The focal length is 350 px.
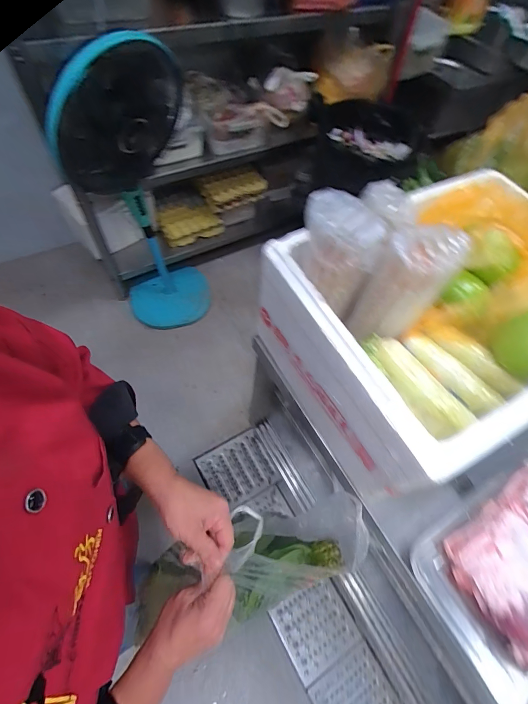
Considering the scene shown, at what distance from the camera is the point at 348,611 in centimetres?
126.0

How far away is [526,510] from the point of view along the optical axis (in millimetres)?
645

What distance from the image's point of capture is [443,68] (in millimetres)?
2099

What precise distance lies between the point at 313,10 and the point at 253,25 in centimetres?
24.4

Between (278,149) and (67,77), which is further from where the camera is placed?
(278,149)

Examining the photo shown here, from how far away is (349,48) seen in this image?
1428 millimetres

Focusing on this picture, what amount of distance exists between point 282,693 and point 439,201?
1.528 m

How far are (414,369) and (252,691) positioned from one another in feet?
4.129

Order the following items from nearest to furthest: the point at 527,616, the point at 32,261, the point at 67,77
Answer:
the point at 527,616 → the point at 67,77 → the point at 32,261

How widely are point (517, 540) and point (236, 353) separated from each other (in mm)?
1355

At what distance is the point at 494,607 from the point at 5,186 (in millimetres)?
1846

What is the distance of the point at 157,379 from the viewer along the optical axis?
1756 millimetres

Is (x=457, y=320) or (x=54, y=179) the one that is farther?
(x=54, y=179)

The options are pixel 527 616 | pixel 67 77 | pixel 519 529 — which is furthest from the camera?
pixel 67 77

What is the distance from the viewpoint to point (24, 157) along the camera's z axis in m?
1.170

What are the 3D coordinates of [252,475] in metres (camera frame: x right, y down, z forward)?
(-0.049, 0.521, 1.463)

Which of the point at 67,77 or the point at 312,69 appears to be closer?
the point at 67,77

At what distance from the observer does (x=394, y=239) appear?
1.567 feet

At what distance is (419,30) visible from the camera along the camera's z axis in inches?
58.78

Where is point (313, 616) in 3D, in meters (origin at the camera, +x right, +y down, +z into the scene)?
(0.179, 0.953, 1.248)

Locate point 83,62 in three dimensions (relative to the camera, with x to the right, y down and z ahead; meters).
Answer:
(-0.404, -0.646, 0.775)

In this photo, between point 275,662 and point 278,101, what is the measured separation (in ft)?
7.216

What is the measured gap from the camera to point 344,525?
4.113 feet
